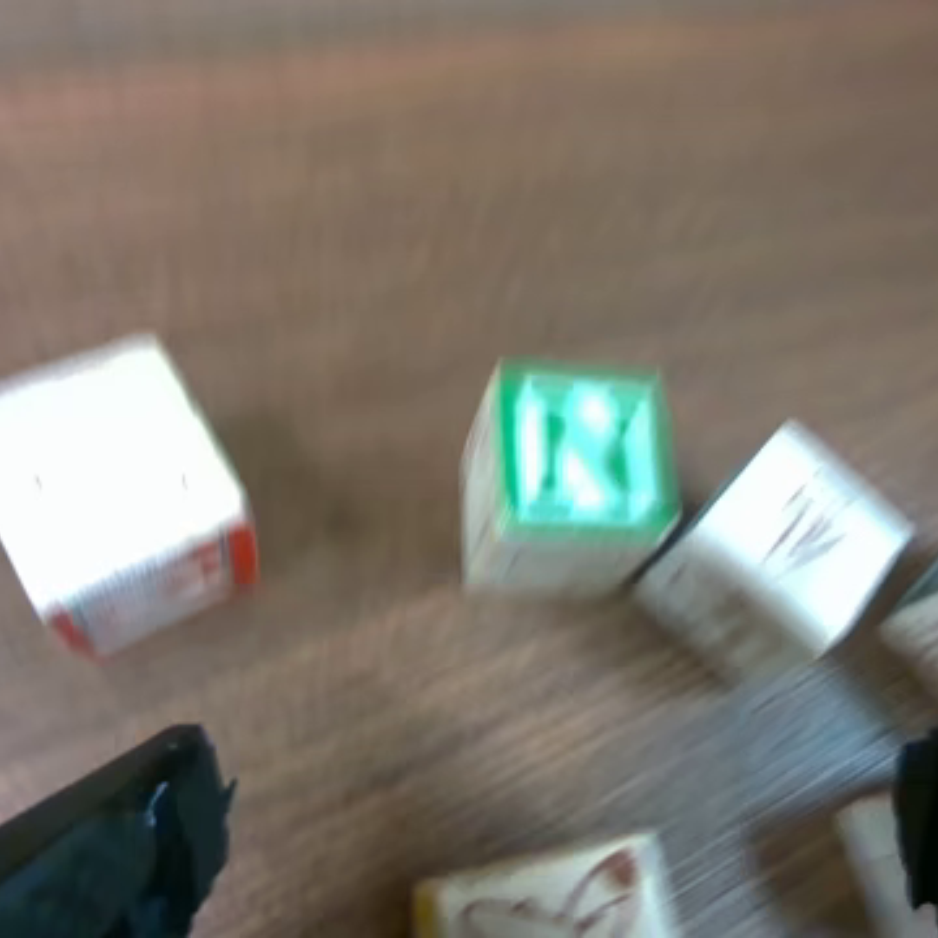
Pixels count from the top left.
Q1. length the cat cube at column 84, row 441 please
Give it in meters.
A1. Approximately 0.044 meters.

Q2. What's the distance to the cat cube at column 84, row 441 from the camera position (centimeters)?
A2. The cat cube at column 84, row 441 sits about 11.9 centimeters away.

